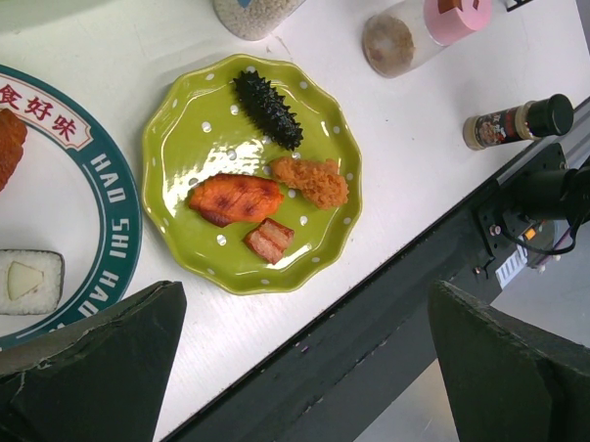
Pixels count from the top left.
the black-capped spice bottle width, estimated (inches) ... 1.3
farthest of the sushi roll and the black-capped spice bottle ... black-capped spice bottle
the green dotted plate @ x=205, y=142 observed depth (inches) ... 13.3
